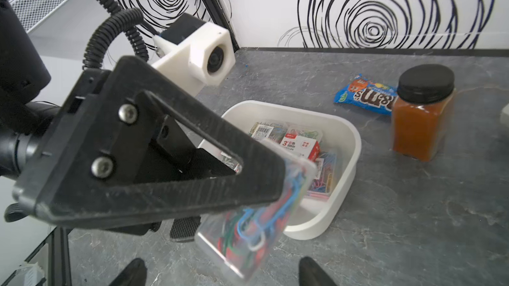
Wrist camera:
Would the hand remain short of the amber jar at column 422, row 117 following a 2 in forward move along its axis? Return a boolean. True
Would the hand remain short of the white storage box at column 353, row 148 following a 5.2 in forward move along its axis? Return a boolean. True
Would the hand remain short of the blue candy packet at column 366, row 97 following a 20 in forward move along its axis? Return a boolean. False
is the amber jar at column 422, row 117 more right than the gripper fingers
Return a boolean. True
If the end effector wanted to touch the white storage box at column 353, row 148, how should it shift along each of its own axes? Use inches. Right 6.4 in, down 1.7 in, forward 7.1 in.
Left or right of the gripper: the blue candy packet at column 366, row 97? Right.
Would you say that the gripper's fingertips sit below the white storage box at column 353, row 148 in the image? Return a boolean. True.
